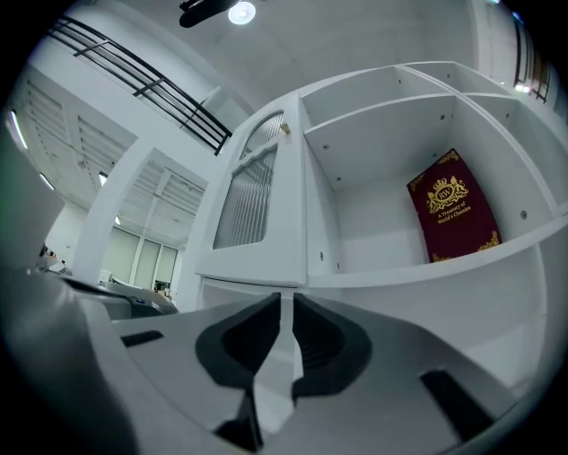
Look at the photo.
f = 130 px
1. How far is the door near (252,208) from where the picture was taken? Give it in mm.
Roughly 276 millimetres.
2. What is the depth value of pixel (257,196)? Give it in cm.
Depth: 28.0 centimetres.
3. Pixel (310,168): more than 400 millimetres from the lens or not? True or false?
False.
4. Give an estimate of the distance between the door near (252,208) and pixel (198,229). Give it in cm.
Roughly 116.6 centimetres.
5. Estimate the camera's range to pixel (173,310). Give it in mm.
Approximately 552 millimetres.
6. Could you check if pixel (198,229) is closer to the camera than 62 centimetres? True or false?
False.
